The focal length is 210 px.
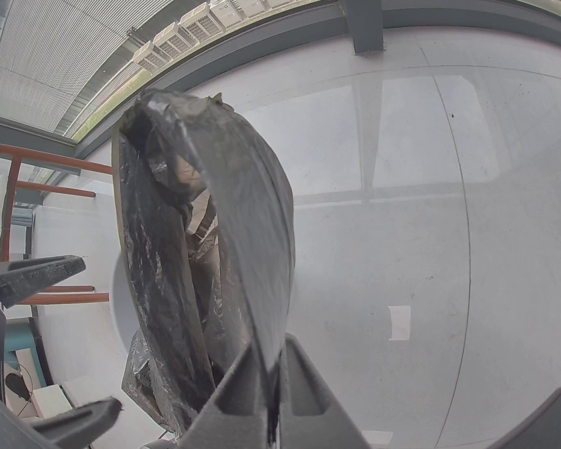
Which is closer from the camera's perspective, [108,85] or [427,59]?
[427,59]

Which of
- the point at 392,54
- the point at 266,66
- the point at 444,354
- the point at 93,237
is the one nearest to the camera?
the point at 444,354

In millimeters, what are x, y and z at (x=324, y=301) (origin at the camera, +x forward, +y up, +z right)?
(367, -140, 81)

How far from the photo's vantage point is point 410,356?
0.983 ft

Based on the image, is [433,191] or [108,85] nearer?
[433,191]

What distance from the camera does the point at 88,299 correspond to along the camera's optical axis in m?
0.453

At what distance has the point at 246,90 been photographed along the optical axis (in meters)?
0.464

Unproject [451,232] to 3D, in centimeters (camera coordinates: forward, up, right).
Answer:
(29.1, -1.3, 28.3)

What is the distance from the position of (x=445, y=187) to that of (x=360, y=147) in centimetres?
16.4

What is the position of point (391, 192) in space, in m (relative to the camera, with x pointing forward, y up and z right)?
(0.334, 0.054, 0.190)

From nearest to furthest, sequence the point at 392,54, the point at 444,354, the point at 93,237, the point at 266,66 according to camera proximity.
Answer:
1. the point at 444,354
2. the point at 392,54
3. the point at 266,66
4. the point at 93,237

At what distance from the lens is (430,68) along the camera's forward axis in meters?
0.303

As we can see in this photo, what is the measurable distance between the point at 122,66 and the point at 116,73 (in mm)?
47

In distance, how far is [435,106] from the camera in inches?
11.92

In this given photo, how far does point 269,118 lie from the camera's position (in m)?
0.433

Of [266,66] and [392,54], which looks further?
[266,66]

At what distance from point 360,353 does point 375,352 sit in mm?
27

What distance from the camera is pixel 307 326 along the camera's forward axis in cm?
37.5

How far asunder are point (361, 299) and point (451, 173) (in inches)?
10.50

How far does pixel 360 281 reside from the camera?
1.138ft

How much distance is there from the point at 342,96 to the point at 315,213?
0.791 ft

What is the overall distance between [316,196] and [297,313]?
0.735 feet

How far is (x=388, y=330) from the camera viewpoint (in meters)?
0.320
